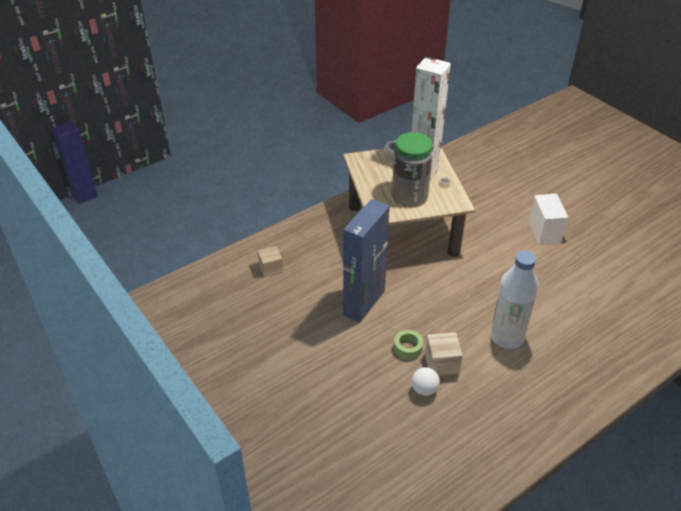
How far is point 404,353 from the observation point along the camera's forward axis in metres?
1.203

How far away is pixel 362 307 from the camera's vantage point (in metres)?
1.245

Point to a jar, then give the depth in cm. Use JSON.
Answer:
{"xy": [412, 169], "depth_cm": 124.4}

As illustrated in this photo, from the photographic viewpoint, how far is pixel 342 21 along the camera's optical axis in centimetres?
265.2

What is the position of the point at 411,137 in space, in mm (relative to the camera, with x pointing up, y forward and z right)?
(200, 1256, 121)

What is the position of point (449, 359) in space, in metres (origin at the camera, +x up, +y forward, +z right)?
(-0.164, 1.161, 0.170)

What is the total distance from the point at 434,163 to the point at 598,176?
435mm

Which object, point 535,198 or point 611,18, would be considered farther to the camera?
point 611,18

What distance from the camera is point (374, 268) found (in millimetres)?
1232

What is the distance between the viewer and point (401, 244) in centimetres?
141.3

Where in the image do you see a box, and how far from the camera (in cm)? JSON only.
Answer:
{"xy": [365, 259], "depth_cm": 117.6}

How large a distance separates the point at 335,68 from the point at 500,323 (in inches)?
72.29

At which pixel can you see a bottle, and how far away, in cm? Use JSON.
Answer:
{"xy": [515, 302], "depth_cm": 115.3}

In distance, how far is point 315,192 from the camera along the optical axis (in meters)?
2.553

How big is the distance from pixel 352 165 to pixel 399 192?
14.5 centimetres

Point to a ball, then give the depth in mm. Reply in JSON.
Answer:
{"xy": [426, 381], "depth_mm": 1132}

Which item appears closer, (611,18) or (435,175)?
(435,175)

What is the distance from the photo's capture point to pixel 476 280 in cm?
134.2

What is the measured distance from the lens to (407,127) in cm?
283.8

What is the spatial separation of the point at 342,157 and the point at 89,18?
0.964 m

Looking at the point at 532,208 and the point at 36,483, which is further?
the point at 36,483
